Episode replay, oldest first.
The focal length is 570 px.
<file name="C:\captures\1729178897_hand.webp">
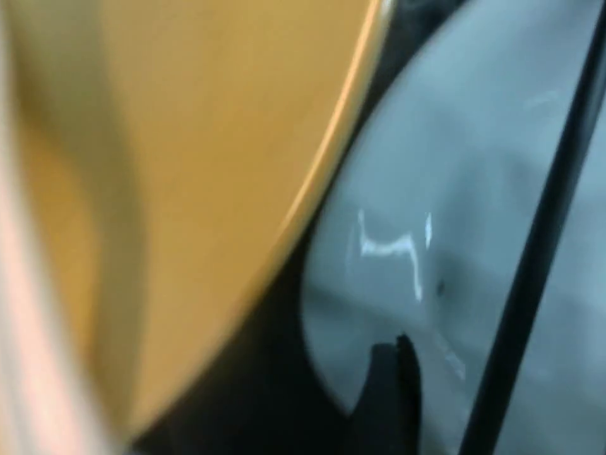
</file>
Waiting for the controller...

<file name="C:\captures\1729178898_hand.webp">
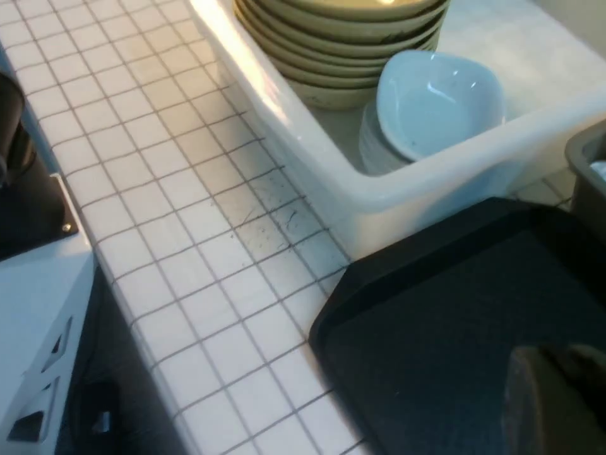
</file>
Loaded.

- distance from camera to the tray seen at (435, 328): 47.8 cm.
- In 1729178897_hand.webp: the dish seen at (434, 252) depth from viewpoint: 14.5 cm.
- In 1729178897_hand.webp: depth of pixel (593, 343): 14.6 cm.
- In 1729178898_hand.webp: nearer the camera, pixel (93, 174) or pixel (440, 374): Pixel (440, 374).
